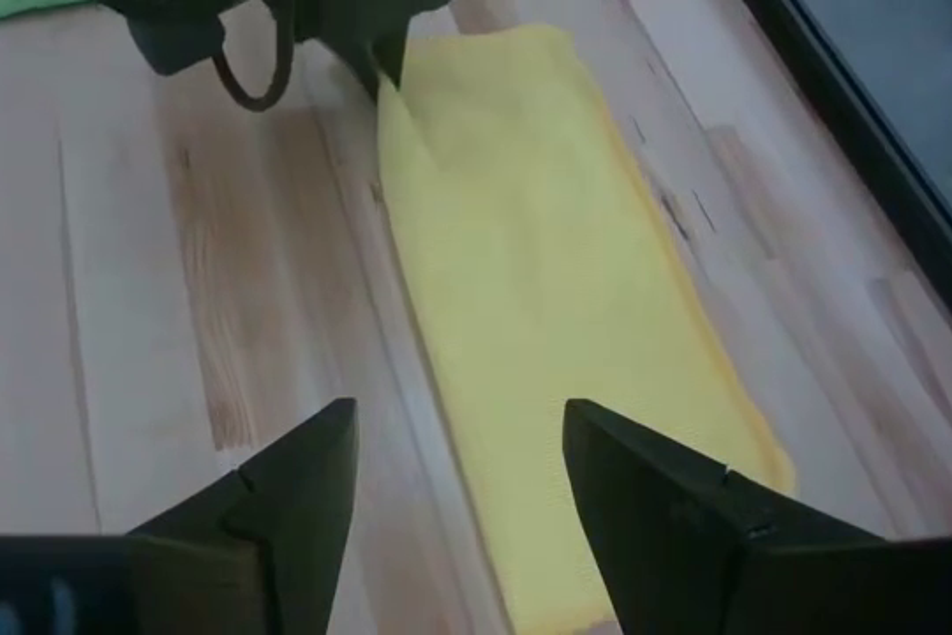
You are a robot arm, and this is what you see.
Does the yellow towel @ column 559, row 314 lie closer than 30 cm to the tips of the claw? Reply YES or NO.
YES
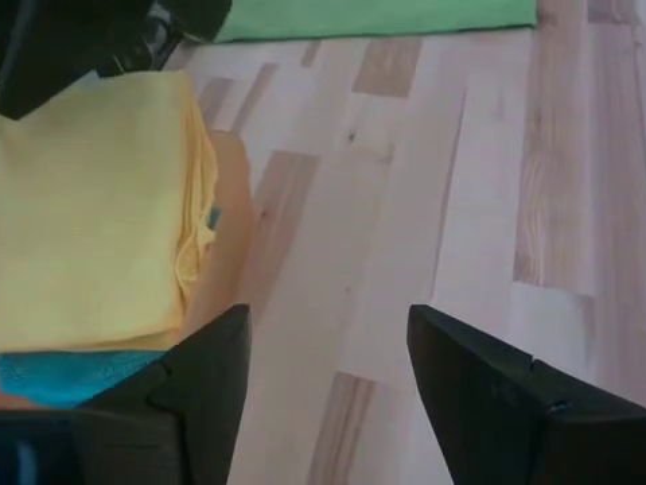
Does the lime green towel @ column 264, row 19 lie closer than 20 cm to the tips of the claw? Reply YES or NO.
NO
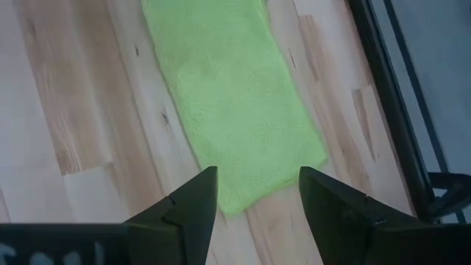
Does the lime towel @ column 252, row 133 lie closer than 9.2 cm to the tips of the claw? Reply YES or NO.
NO
